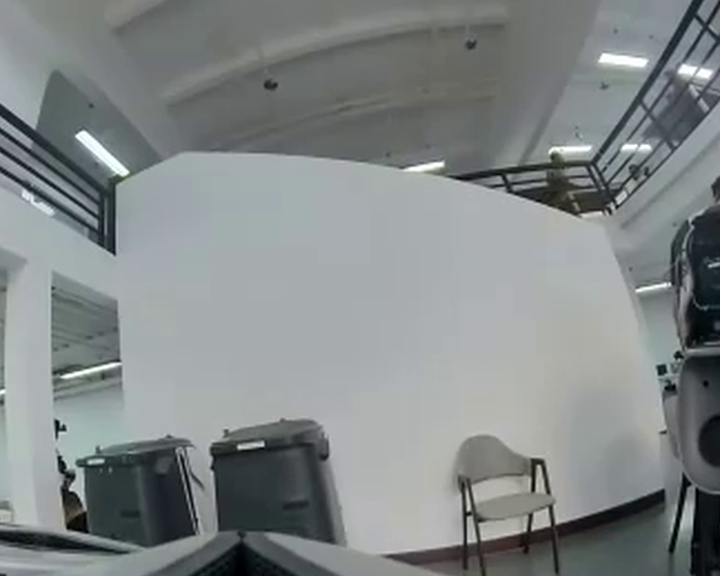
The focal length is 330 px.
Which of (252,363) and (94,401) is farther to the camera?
(94,401)

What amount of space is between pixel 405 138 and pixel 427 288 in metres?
5.099

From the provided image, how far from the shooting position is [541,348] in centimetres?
223.1

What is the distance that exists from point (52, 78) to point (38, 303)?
368.5 centimetres

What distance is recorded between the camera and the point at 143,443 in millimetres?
1460

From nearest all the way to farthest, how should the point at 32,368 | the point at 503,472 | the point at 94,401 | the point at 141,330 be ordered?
the point at 32,368 < the point at 503,472 < the point at 141,330 < the point at 94,401

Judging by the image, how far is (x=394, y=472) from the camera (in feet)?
6.326

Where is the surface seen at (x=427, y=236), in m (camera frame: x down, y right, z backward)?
(-0.352, 0.467, -2.441)

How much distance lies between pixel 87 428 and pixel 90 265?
3549 mm

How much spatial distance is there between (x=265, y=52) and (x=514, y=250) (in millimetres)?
4107

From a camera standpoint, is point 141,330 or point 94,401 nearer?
point 141,330

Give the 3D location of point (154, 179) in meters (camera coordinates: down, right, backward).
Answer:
(-1.054, -1.728, -2.604)

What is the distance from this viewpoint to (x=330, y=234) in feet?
7.936

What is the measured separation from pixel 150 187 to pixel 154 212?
285 millimetres

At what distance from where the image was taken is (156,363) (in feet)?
6.811

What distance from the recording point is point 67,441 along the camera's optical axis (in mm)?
3538

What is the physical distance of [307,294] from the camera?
7.448 feet

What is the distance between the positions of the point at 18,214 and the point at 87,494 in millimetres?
1809

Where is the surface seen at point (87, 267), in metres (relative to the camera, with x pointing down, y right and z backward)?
(-0.244, -1.956, -1.963)

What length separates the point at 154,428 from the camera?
191.8cm

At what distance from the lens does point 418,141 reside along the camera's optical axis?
22.090 ft

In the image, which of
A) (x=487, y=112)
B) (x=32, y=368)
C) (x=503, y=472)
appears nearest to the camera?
(x=32, y=368)
